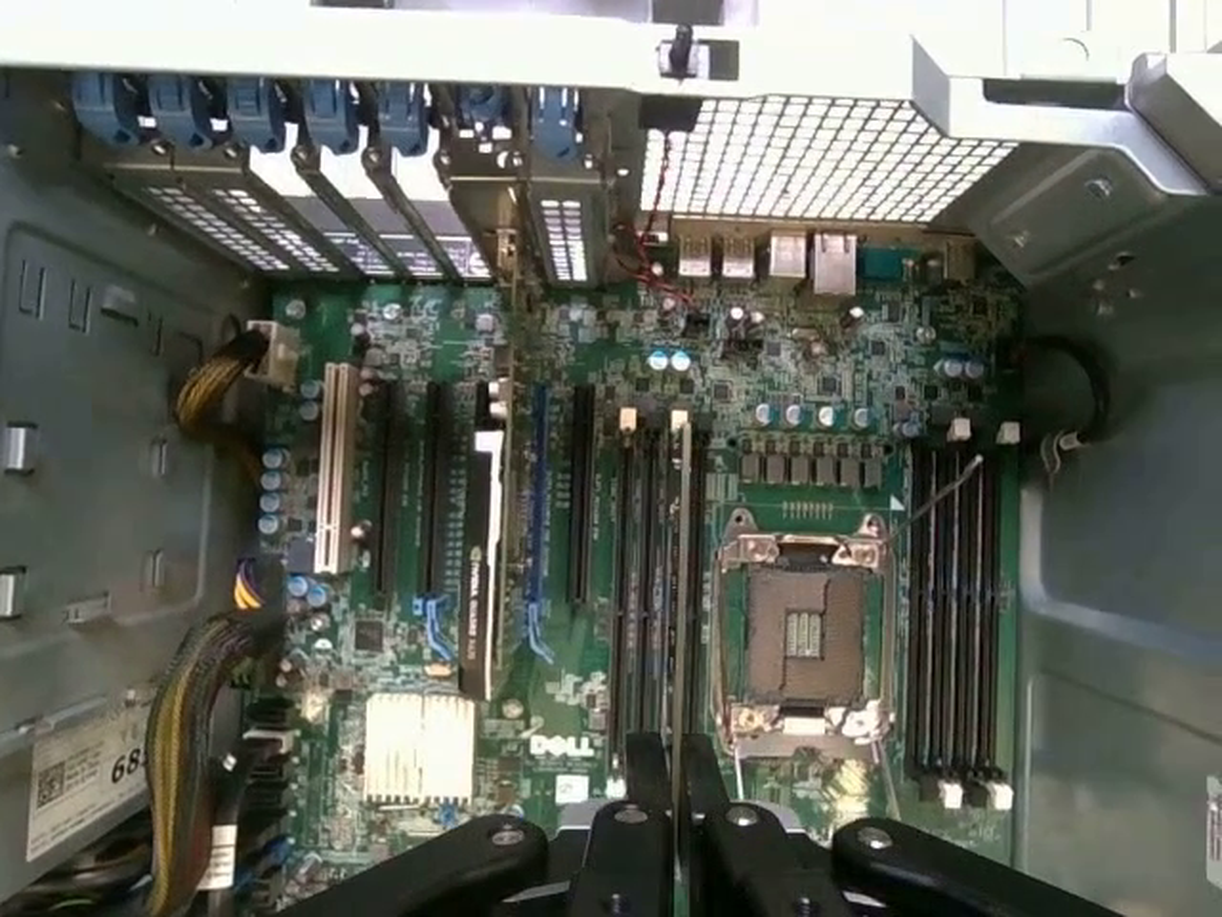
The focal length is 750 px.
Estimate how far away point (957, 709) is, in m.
0.311
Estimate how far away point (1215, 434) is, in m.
0.212
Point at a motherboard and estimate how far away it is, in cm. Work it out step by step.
Location: (569, 524)
Opposite edges: (284, 590), (1016, 545)
Size in pixels = sqrt((1016 - 284)^2 + (590 - 545)^2) = 733 px
Actual size: about 30.7 cm
Distance = focal length * actual size / size in pixels = 750 * 30.7 / 733 = 31.4 cm
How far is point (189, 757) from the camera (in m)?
0.233
